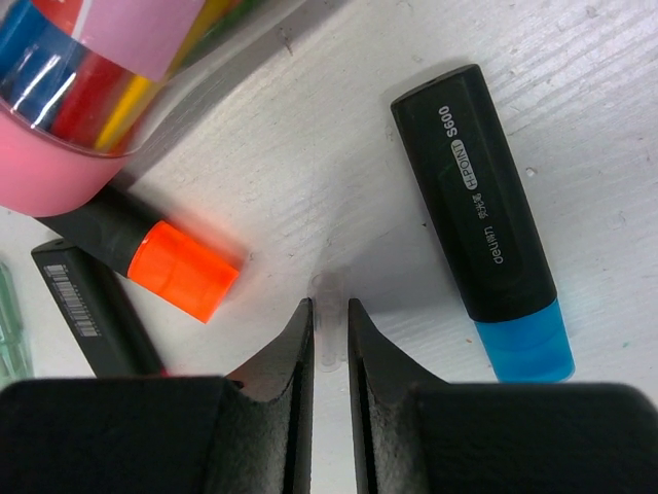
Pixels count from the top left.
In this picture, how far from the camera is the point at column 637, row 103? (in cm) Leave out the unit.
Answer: 10
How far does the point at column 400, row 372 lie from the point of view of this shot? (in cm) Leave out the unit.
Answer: 8
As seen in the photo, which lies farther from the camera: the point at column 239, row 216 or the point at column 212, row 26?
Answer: point at column 239, row 216
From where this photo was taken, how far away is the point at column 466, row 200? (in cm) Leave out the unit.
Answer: 11
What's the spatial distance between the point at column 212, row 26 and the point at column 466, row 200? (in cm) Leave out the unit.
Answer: 7
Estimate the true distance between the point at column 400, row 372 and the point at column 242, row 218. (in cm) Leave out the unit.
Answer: 8
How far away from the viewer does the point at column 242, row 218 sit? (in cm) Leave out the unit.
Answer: 14
